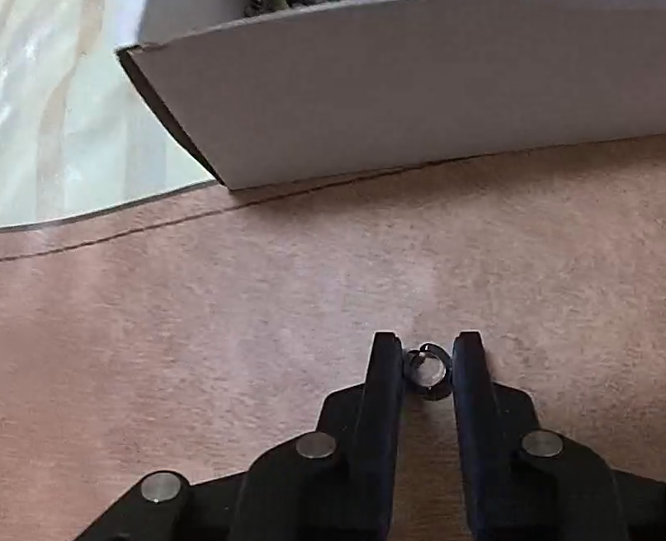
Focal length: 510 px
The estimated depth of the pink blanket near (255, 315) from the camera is 5.8 in.
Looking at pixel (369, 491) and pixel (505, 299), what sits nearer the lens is pixel (369, 491).
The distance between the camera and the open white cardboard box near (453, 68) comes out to 4.2 in.
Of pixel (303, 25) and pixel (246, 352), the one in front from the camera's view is pixel (303, 25).
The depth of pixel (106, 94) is 7.2 in.
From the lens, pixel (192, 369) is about 5.7 in away.
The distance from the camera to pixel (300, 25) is 3.6 in.
